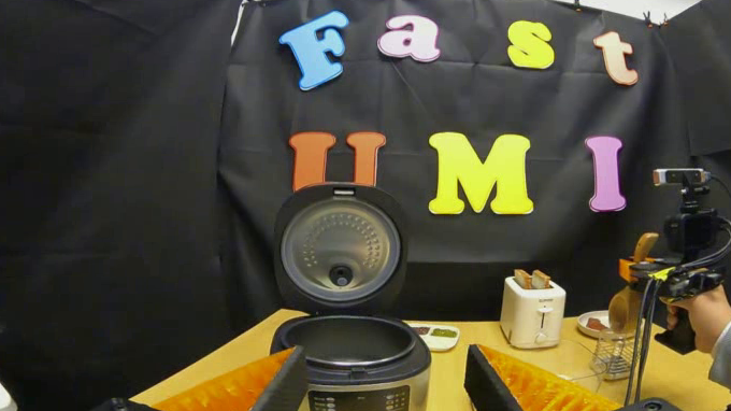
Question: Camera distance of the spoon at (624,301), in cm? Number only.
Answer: 39.2

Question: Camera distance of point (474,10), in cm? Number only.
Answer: 105.7

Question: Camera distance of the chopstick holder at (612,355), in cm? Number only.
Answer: 45.8

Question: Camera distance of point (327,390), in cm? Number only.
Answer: 34.1

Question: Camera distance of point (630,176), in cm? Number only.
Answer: 95.6

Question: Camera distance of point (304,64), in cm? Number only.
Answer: 112.3

